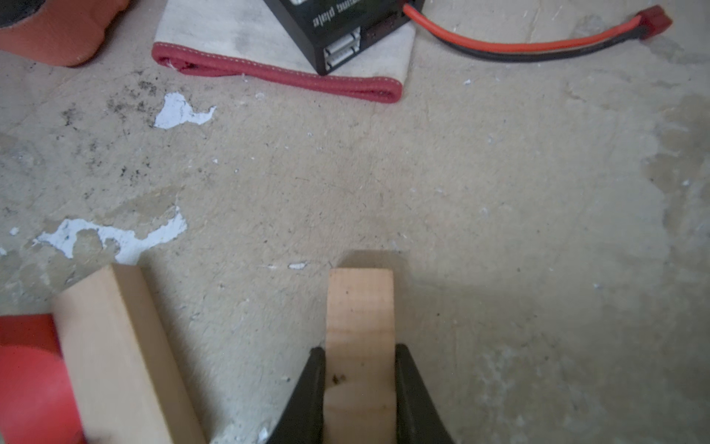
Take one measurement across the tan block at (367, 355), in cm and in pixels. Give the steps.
True span ≈ 2.5 cm
Edges: (324, 355), (395, 355)
Span in pixels = 395 − 324 = 71 px
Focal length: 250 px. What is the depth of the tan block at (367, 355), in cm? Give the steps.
Distance from the camera = focal length × true span ÷ span in pixels = 250 × 2.5 ÷ 71 = 8.8 cm
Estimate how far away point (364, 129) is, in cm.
12.6
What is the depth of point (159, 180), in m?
0.12
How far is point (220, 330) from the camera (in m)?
0.10
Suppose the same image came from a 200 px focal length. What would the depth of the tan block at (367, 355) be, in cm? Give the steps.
Distance from the camera = focal length × true span ÷ span in pixels = 200 × 2.5 ÷ 71 = 7.0 cm
